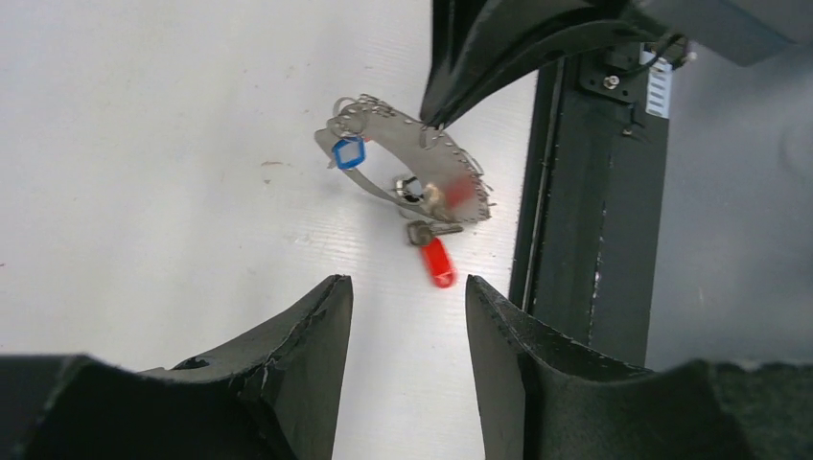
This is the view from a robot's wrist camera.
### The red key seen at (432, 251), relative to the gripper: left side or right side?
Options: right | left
right

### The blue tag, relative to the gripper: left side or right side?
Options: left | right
left

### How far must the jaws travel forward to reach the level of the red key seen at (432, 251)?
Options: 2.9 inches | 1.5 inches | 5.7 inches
5.7 inches

